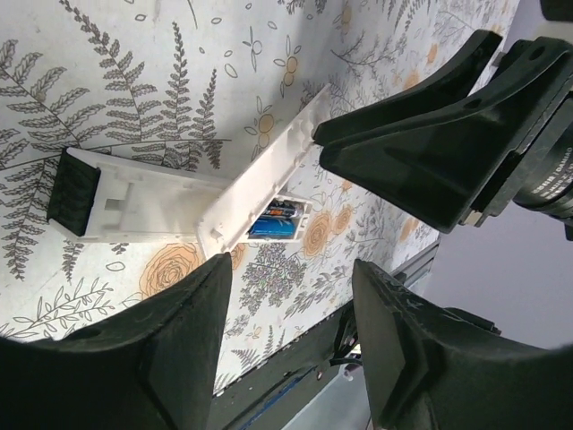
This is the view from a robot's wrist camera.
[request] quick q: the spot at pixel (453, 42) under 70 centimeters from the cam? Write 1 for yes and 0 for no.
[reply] 1
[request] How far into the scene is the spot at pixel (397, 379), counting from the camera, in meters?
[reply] 0.080 meters.
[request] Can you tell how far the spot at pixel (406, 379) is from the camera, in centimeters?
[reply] 7.3 centimeters.
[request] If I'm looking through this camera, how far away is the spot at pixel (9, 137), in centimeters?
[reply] 12.5 centimeters.
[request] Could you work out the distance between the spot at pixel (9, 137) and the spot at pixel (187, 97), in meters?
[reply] 0.071 meters.
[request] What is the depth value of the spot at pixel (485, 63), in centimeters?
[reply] 22.1 centimeters.
